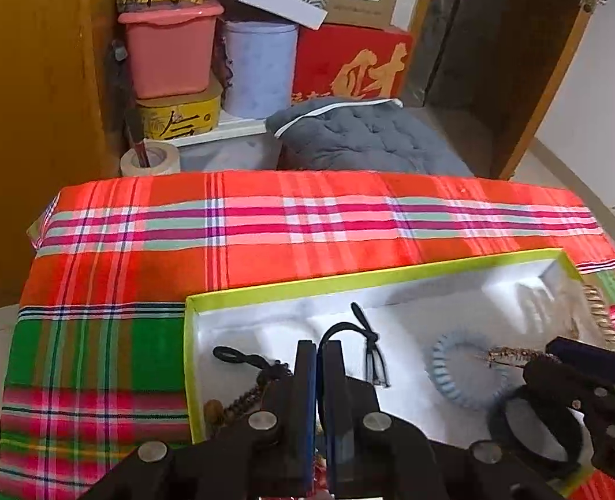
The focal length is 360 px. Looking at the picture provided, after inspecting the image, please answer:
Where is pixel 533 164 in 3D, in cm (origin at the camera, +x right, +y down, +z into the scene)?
(120.2, -46.6, 157.8)

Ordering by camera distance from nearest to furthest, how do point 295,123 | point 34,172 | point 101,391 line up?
point 101,391, point 34,172, point 295,123

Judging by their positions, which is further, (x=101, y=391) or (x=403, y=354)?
(x=403, y=354)

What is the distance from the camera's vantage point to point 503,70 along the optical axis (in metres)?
1.523

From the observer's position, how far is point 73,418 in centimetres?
13.7

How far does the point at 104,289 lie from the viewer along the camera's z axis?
0.191 metres

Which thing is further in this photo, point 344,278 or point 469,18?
point 469,18

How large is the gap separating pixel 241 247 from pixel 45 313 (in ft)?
0.448

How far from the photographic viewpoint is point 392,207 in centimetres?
27.7

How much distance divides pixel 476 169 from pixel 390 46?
2.365 ft

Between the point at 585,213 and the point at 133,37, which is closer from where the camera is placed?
the point at 585,213

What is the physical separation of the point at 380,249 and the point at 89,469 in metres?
0.228

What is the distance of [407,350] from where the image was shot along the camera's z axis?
192 millimetres

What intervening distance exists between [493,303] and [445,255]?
5.3 cm

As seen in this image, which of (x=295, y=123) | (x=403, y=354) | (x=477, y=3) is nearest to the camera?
(x=403, y=354)

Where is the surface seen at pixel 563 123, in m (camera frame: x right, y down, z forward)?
(1.345, -0.680, 1.429)

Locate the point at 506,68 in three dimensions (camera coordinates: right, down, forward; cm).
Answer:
(105.9, -98.8, 150.8)

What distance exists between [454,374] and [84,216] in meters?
0.272

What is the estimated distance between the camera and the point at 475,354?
0.194 meters

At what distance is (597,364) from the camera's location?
13.7cm

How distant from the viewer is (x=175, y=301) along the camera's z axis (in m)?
0.195

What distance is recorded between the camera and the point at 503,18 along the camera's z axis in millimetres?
1371

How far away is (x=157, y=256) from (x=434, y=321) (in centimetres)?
18.0
